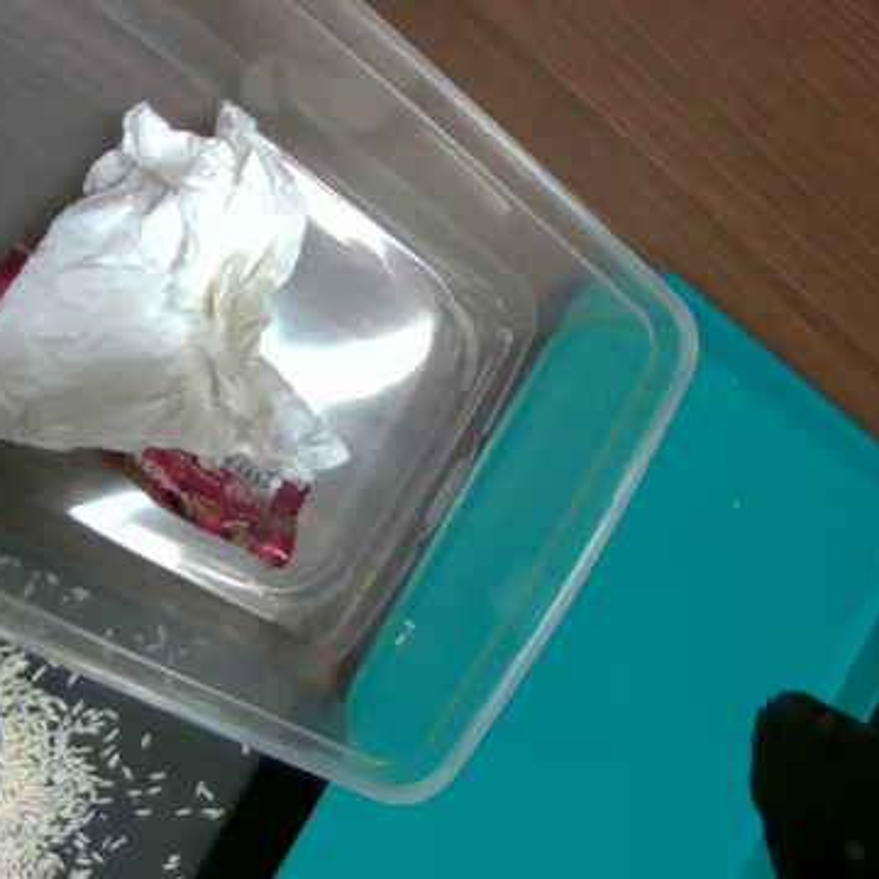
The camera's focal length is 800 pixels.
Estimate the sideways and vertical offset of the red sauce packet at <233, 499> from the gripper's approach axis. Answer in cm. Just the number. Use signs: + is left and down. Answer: [+5.1, +6.7]
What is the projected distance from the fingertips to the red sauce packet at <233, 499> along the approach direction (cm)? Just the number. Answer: 16.7
